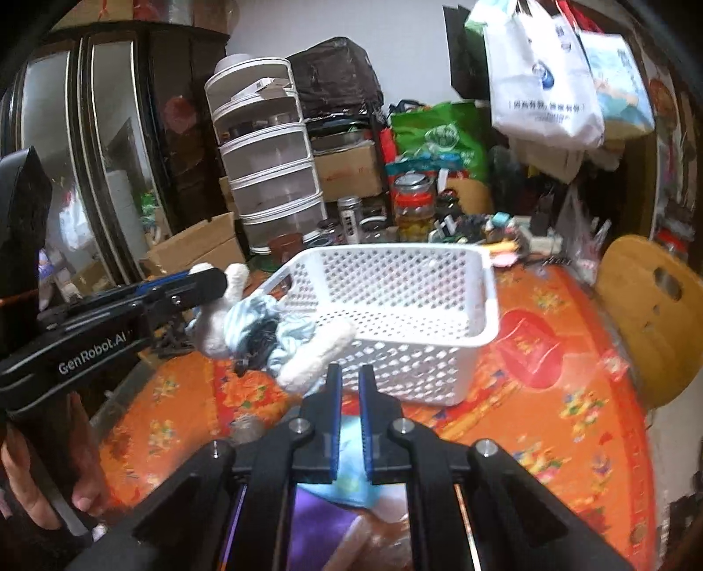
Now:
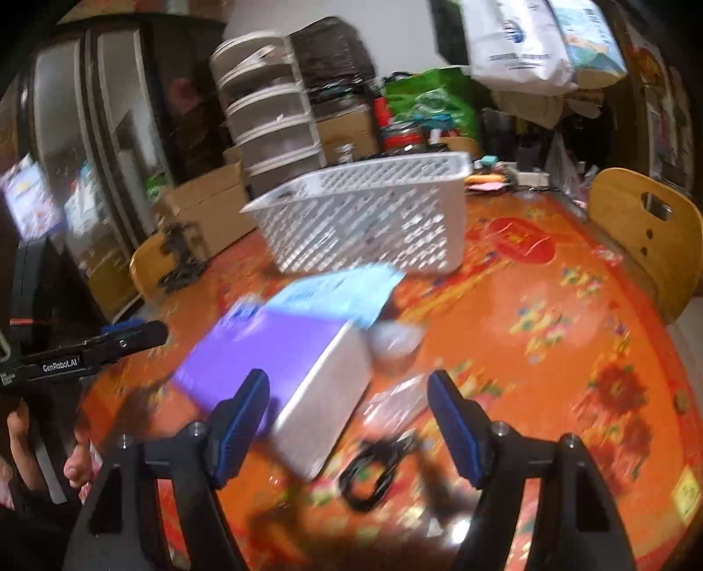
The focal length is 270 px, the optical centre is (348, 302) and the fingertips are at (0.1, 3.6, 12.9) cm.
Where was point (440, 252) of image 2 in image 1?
[448, 393]
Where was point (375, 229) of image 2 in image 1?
[383, 371]
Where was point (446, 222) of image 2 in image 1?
[459, 373]
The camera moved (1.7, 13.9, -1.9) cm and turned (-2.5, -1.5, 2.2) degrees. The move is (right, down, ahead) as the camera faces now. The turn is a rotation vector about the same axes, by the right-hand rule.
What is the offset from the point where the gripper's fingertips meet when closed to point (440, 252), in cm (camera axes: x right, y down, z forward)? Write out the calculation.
In image 1: (448, 393)
Lens distortion: too large to triangulate
Depth ≈ 28.8 cm
Right of the camera ≈ 10.3 cm
Down from the camera ≈ -5.6 cm
Offset = (right, down, depth) - fingertips = (10.3, -5.6, 28.8) - (0.1, 3.6, 12.9) = (10.2, -9.2, 15.9) cm
Between the fingers? no
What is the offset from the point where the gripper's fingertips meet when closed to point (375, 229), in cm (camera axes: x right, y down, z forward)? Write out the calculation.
In image 1: (383, 371)
Lens distortion: small
Without the rotation = (383, 371) rotated by (2.5, 1.5, -2.2) degrees = (392, 357)
Shift in y = 357 - 229 = 128 px
Pixels from centre = 357 - 302 = 55 px
Depth = (focal length × move down - pixels from centre × move ahead) / shift = (270 × 13.9 - 55 × (-1.9)) / 128 = (3753 - (-104.5)) / 128 = 3857.5 / 128 = 30.1 cm
Right of the camera ≈ 3.1 cm
Down from the camera ≈ -8.3 cm
Offset = (right, down, depth) - fingertips = (3.1, -8.3, 30.1) - (0.1, 3.6, 12.9) = (3.0, -11.9, 17.2) cm
Between the fingers? no
